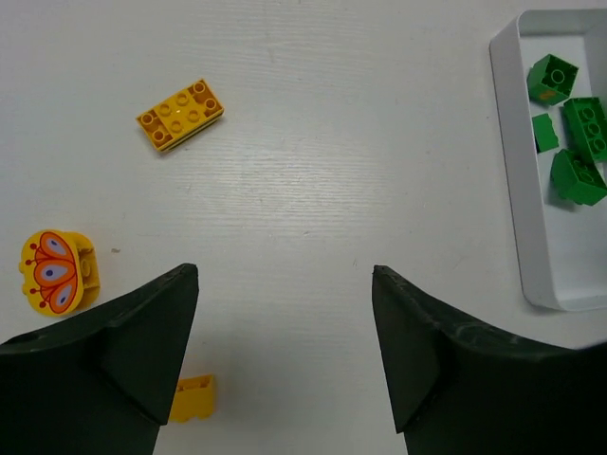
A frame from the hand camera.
If this photo were flipped vertically, top to bottom, would the dark green lego at pixel (551,78) be on the left or right side of the orange-yellow lego at pixel (193,109)?
right
Shifting my gaze from the dark green lego at pixel (551,78) to the orange-yellow lego at pixel (193,109) in this shot, do my eyes move left or right?
left
